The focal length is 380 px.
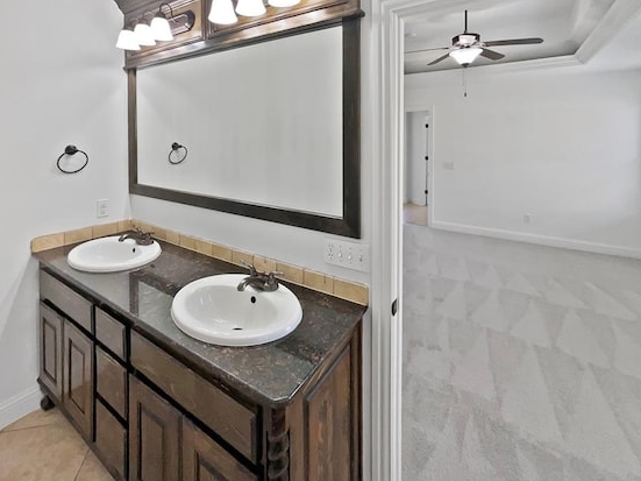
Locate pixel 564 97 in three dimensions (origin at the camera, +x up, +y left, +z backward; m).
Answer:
(2.02, -3.43, -5.48)

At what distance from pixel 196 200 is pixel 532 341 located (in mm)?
2647

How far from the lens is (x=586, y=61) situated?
4.62 m

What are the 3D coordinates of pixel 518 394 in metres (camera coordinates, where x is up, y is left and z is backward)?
(-0.92, -1.18, -2.29)

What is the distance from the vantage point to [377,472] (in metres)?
1.46

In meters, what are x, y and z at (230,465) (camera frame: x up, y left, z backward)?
(-0.64, 0.26, -1.05)

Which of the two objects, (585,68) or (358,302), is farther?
(585,68)

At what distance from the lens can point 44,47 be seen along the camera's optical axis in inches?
77.6

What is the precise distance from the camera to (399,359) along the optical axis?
148 centimetres

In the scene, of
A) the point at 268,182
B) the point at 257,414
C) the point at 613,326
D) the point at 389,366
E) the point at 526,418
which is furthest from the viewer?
the point at 613,326

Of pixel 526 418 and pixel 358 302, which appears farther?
pixel 526 418

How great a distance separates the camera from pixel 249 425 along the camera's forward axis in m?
1.00

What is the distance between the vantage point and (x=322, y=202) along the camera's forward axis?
5.03 feet

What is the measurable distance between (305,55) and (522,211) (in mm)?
5575

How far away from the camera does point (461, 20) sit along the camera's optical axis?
4.10 meters

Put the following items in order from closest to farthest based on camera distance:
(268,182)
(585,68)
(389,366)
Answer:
(389,366) < (268,182) < (585,68)

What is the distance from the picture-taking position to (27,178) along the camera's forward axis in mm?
1970

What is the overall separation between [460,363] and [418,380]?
0.39 m

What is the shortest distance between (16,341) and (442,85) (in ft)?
21.4

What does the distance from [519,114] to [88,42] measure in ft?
18.9

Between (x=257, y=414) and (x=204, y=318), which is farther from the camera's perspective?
(x=204, y=318)

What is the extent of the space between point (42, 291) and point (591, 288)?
191 inches

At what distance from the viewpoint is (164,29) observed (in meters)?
1.92
